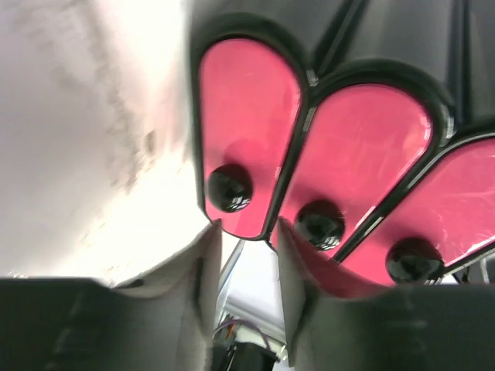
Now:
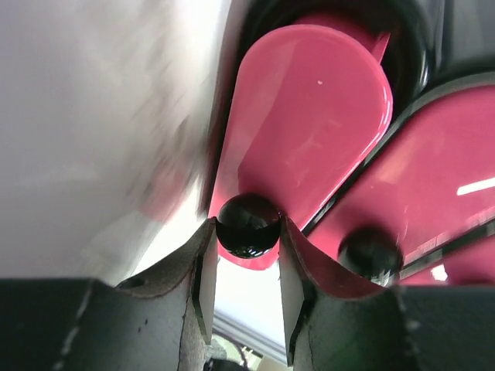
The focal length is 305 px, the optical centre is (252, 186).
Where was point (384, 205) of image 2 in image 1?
[325, 182]
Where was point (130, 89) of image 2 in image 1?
[98, 123]
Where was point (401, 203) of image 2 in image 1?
[336, 178]
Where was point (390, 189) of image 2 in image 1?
[324, 168]
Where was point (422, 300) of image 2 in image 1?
on the gripper
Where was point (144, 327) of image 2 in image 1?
on the gripper
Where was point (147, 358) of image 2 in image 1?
on the gripper
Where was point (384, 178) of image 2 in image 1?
[316, 160]
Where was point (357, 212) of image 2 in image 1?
[308, 189]
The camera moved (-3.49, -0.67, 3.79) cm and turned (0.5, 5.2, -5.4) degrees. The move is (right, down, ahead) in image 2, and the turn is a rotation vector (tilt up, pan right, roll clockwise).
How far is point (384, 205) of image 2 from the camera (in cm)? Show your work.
In image 1: (325, 182)
Lens distortion: small
Without the rotation = (325, 182) rotated by (-0.5, -5.2, 5.4) degrees = (296, 190)
Parallax in x = 296 - 384 = -88 px
Pixels from centre = 296 - 252 = 44 px
Depth = (focal length × move right - pixels from centre × move ahead) / parallax = (305 × (-3.49) - 44 × 3.79) / (-88) = (-1064.45 - 166.76) / (-88) = -1231.21 / (-88) = 14.0 cm
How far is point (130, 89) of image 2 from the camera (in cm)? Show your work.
In image 1: (98, 123)
Lens distortion: small
Without the rotation = (98, 123) rotated by (-0.5, -5.2, 5.4) degrees = (69, 106)
Parallax in x = 69 - 130 = -61 px
Pixels from centre = 69 - 252 = -183 px
Depth = (focal length × move right - pixels from centre × move ahead) / parallax = (305 × (-3.49) - (-183) × 3.79) / (-61) = (-1064.45 - (-693.57)) / (-61) = -370.88 / (-61) = 6.1 cm
